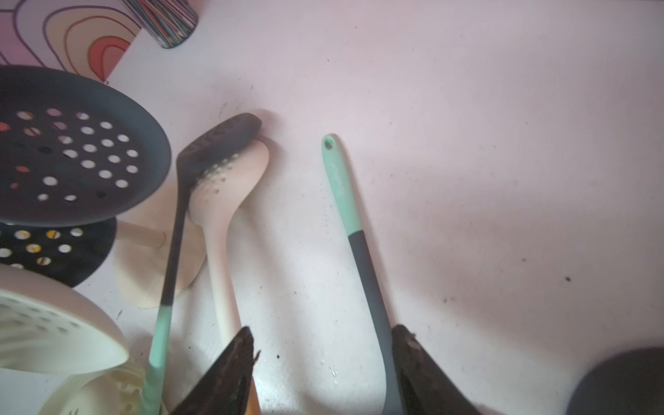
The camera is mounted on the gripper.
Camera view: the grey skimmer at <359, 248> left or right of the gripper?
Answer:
right
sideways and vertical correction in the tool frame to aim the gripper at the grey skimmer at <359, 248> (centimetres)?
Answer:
3.2 to the right; 3.4 down
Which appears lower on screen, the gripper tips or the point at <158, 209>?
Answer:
the gripper tips
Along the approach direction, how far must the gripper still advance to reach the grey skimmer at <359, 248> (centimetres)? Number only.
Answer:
10.6
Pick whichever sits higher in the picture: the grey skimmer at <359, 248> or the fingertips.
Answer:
the grey skimmer at <359, 248>
